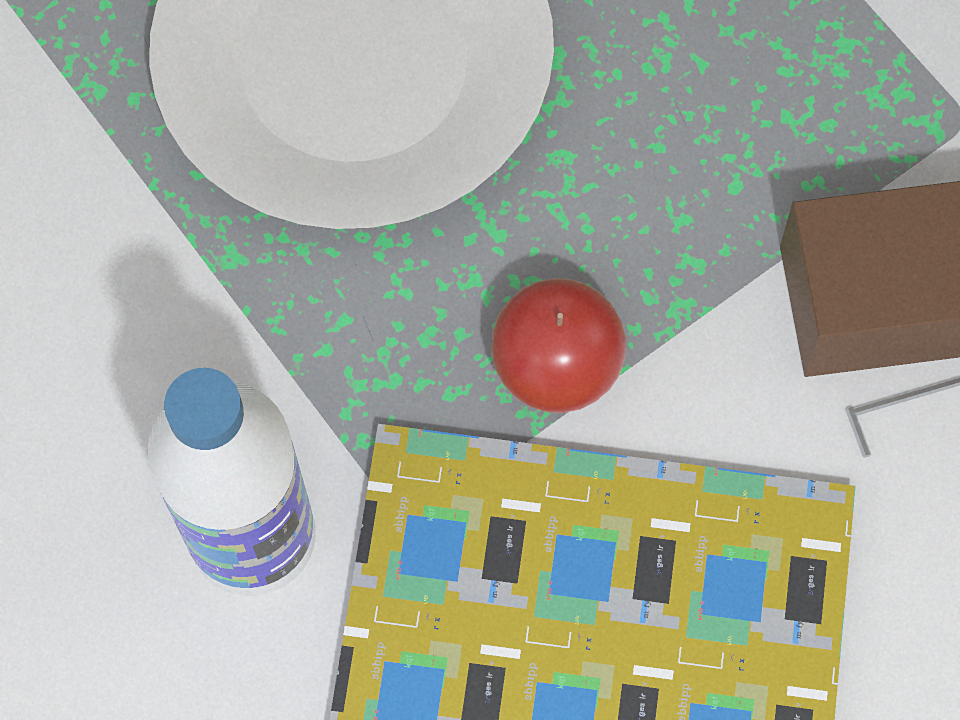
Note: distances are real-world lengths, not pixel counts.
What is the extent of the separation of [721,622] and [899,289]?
17.3 centimetres

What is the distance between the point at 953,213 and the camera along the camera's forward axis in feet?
3.55

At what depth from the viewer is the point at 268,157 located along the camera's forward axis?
1146 mm

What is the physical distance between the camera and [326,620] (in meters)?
1.08

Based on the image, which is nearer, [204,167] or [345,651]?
[345,651]

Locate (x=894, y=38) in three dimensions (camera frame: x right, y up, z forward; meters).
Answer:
(0.209, 0.162, 1.175)

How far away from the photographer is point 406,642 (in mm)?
1059

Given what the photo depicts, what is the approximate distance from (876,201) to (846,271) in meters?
0.04

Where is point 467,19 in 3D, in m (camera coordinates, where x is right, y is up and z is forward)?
(-0.006, 0.172, 1.175)

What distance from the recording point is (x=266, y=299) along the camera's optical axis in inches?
44.50

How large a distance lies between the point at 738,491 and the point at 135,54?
377 mm

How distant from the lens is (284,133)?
1.16 metres

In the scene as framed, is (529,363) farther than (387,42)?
No

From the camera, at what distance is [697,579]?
1068 millimetres

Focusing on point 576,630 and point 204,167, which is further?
point 204,167

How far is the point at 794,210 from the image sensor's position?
1.08 meters

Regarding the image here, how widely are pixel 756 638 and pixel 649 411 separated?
12.3 cm
